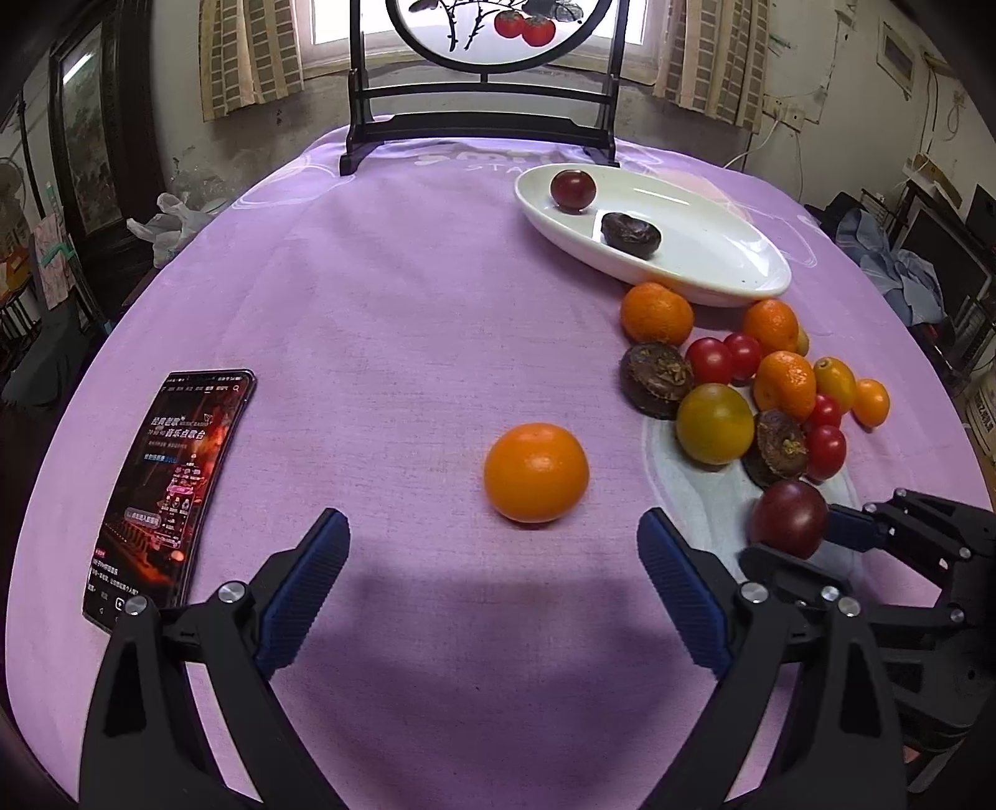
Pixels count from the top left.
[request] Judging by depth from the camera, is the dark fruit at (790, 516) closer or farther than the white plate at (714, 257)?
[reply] Closer.
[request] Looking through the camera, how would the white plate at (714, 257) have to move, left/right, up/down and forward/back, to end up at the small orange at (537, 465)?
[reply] Left: 18.8 cm / down: 15.8 cm / back: 16.0 cm.
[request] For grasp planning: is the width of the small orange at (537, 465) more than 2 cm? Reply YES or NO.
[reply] YES.
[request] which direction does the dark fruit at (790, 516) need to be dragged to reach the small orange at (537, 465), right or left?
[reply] Left.
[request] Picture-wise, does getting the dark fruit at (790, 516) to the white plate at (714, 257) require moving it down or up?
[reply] Up.
